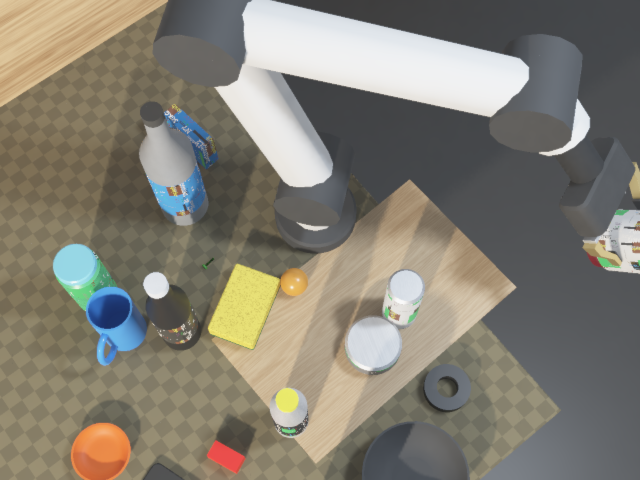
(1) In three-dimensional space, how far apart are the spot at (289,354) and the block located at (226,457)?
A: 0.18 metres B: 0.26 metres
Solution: A
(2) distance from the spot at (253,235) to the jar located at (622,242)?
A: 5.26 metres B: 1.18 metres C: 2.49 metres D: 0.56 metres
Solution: D
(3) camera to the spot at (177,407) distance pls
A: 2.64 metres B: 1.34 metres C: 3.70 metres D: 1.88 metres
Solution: B
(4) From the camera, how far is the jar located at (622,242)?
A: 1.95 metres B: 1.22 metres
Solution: B
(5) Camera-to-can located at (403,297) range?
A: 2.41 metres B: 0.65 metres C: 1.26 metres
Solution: C
